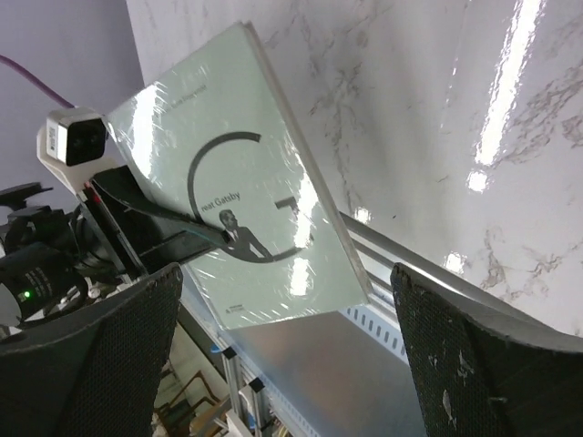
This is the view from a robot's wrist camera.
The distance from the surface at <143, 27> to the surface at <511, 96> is 23 in.
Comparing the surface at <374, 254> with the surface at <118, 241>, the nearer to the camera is the surface at <118, 241>.
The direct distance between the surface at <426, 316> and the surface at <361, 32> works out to 10 in.
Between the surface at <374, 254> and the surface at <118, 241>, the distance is 9 in.
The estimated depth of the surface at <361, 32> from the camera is 11 in.
